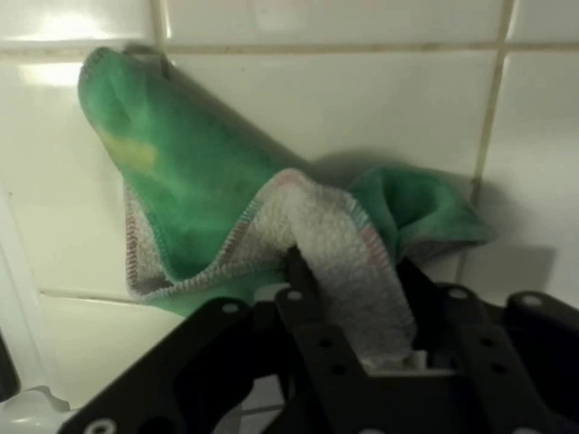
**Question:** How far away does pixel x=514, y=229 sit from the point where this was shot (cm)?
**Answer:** 16.3

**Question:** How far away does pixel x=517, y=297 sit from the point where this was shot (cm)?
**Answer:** 12.5

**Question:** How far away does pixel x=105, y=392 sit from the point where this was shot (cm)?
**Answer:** 8.8

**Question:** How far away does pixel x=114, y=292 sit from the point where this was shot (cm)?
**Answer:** 21.0

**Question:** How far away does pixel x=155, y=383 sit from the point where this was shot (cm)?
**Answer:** 9.0

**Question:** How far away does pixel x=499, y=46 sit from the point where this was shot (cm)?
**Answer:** 13.8

